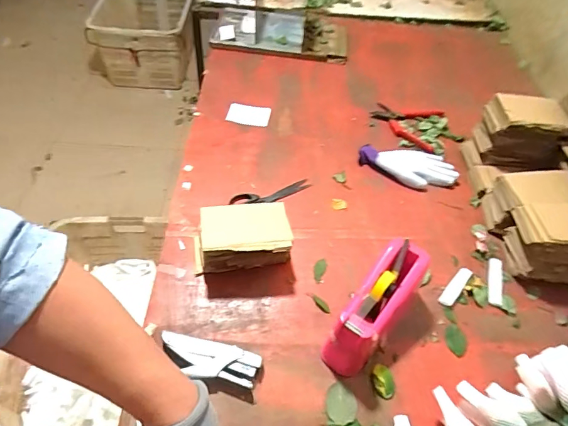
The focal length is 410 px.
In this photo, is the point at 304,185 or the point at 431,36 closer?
the point at 304,185

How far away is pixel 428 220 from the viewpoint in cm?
80.7

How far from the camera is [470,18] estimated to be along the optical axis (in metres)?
1.357

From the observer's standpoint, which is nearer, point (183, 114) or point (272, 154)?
point (272, 154)

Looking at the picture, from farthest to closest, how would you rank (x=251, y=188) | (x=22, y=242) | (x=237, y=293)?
(x=251, y=188), (x=237, y=293), (x=22, y=242)

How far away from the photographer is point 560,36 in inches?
43.84

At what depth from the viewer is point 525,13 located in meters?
1.315

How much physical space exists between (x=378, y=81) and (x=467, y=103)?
263mm

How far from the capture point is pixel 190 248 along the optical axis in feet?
2.388

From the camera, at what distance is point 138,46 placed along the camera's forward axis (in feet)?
6.059

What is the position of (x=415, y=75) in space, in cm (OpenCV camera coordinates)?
(36.9, -38.6, 115.7)

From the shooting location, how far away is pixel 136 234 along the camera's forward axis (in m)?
1.317

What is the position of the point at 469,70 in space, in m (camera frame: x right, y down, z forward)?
(0.536, -0.413, 1.192)

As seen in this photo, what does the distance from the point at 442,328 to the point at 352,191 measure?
0.313 metres

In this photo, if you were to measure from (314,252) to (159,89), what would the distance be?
1.698 m

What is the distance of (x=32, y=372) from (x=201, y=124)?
79.6cm

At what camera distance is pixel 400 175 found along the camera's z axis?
0.858 m

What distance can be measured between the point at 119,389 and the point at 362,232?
1.733 feet

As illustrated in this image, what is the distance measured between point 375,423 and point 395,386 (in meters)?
0.060

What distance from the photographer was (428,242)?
0.773 meters

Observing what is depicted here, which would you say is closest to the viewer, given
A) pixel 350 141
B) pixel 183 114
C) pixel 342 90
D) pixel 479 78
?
pixel 350 141

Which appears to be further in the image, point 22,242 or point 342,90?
point 342,90

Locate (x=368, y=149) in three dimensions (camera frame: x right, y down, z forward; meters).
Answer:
(0.181, -0.137, 0.885)
